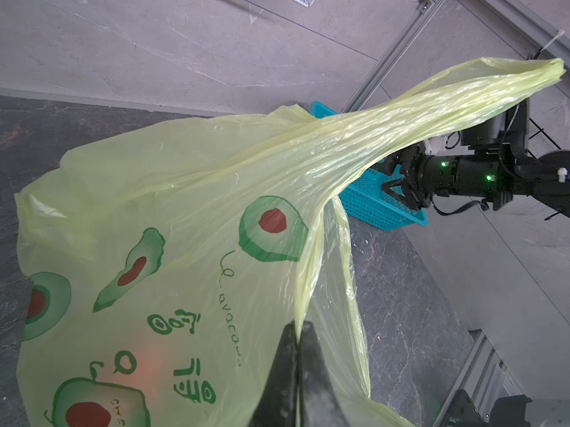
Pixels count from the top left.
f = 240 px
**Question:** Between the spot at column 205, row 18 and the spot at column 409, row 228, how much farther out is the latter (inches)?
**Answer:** 12.7

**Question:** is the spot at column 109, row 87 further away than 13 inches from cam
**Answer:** yep

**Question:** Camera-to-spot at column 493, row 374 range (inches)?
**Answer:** 22.7

